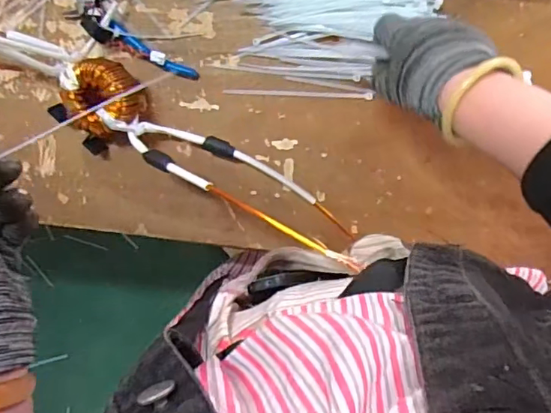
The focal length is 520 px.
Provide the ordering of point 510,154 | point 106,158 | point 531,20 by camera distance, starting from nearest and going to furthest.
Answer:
point 510,154, point 531,20, point 106,158

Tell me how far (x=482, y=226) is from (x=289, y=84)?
0.24 meters

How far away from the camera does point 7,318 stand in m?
0.30

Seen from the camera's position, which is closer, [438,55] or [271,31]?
[438,55]

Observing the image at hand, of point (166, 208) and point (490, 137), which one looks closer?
point (490, 137)

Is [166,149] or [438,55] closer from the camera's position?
[438,55]

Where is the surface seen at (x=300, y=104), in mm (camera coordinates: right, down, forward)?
(25, -102, 511)

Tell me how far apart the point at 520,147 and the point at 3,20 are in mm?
506

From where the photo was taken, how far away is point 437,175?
505mm

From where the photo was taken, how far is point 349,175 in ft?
1.69

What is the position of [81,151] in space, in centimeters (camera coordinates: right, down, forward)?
(-19.7, -5.7, 53.2)

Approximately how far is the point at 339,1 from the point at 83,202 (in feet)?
1.07

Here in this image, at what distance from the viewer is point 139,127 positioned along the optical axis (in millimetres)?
503

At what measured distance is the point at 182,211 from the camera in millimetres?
537

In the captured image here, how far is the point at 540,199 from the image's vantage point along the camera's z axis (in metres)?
0.34

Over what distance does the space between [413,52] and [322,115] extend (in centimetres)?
14.4

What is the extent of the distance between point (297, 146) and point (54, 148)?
0.26 metres

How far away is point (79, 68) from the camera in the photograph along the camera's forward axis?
0.48m

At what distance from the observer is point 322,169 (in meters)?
0.52

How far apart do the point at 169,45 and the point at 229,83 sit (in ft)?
0.24

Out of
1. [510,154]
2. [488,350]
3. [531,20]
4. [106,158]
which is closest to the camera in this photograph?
[488,350]

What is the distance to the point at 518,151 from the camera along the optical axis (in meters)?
0.34

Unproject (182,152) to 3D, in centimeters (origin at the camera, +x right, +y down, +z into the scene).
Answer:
(-9.5, -5.6, 52.9)
